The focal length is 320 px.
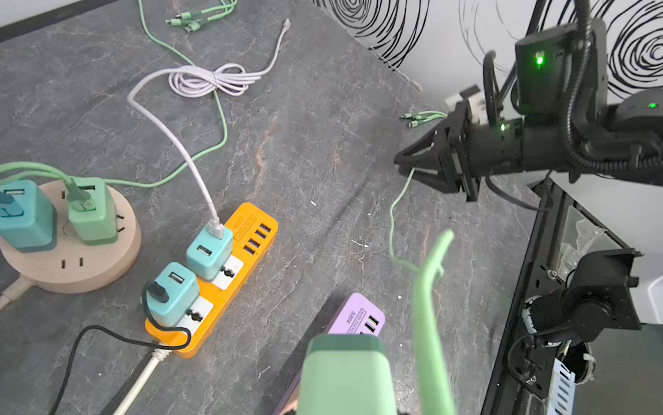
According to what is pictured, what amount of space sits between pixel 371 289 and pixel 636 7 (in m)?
0.518

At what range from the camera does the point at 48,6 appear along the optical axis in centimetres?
47.3

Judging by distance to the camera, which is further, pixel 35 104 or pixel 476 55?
pixel 476 55

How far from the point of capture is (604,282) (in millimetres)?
343

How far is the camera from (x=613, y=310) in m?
0.345

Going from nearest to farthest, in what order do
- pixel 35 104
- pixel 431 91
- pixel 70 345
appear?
1. pixel 70 345
2. pixel 35 104
3. pixel 431 91

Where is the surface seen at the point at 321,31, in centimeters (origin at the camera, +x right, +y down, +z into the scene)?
(-1.5, -29.3, 62.2)

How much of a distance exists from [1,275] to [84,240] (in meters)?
0.084

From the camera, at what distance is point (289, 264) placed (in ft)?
1.273

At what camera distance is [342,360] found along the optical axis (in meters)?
0.091

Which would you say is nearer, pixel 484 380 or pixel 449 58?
pixel 484 380

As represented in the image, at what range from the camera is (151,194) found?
0.379m

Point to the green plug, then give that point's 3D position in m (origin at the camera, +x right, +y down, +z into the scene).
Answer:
(347, 400), at (0.004, 0.045, 0.077)

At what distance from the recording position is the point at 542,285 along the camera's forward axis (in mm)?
489

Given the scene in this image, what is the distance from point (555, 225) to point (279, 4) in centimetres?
62.6

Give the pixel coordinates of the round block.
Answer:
[72, 269]

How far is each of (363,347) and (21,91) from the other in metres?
0.484

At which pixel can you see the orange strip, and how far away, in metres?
(255, 243), 0.359 metres

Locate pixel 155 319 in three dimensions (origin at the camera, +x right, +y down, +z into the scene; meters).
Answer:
(-0.145, 0.088, 0.269)

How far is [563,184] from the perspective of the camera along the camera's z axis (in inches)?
25.15
